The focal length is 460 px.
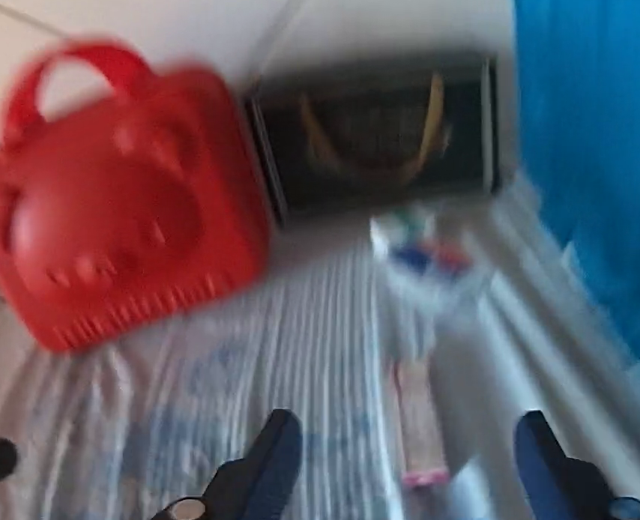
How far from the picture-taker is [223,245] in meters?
0.420

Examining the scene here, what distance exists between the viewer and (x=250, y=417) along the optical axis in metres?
0.357

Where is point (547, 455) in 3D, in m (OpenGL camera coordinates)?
(0.049, -0.043, -0.086)

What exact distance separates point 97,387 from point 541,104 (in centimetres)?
48.2

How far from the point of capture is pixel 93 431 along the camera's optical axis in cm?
38.2

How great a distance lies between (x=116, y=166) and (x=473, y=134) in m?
0.370

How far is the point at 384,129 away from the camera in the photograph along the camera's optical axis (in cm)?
49.1

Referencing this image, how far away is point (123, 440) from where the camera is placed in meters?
0.366

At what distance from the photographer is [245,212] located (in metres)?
0.412

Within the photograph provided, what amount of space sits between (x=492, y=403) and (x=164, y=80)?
14.86 inches

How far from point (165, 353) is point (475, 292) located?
1.013 ft

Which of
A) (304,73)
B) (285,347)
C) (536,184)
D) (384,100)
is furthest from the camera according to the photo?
(304,73)

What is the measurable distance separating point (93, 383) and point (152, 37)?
425 millimetres

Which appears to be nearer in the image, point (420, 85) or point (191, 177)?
point (191, 177)

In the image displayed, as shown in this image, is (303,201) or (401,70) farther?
(303,201)

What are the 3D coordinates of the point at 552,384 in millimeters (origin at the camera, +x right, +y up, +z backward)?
(170, -92, -303)

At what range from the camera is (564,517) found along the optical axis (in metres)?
0.068

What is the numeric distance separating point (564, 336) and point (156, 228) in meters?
0.356

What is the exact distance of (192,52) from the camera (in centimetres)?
55.7

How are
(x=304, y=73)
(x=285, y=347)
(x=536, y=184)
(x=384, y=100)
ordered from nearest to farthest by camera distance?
(x=536, y=184) → (x=285, y=347) → (x=384, y=100) → (x=304, y=73)

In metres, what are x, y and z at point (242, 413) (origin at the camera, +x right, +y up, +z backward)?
(-0.067, -0.124, -0.362)

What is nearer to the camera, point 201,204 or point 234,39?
point 201,204

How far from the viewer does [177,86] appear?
0.366m
